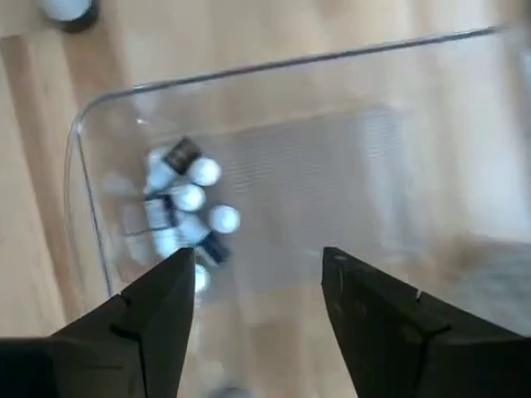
1. How should I move — left/right, up/down — so the gripper aims at the bottle at <75, 22>? Tell me briefly.
11.8 centimeters to the left and 8.5 centimeters up, roughly.
2. Is the gripper pointing at the white cap at <224, 221> tightly enough, meaning within 3 centimeters?
No.
3. What is the forward (approach-axis) distance from the jaw tips to the white cap at <224, 221>? Tell me briefly.
Something like 12.4 centimeters.
4. 10 centimeters forward along the gripper axis — would that still leave it short of the bottle at <75, 22>?
Yes.
